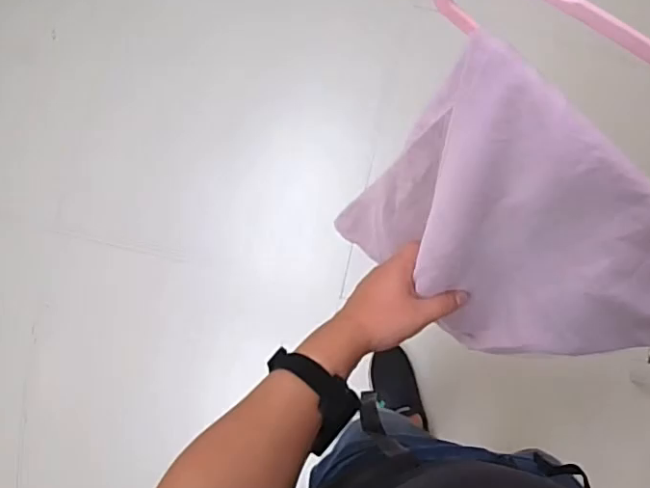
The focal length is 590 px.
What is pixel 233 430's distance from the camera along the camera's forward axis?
0.418m

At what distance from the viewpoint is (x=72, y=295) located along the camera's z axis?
57.48 inches

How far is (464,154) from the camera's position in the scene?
1.242 ft

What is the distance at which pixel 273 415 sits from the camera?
0.434 meters

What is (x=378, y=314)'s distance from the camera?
0.512m

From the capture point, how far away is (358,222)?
0.715 metres
